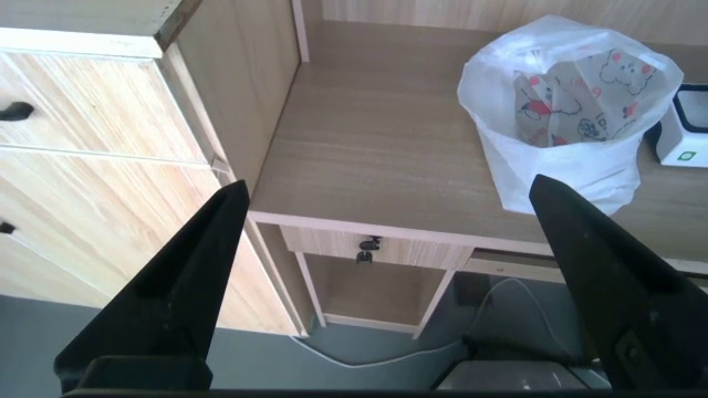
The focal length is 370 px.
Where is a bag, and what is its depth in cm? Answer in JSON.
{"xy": [564, 111], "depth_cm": 59.0}
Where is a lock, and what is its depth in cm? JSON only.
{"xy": [365, 249], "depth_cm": 52.0}
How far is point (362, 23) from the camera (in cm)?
74.0
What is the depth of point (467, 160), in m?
0.54
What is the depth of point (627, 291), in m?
0.08
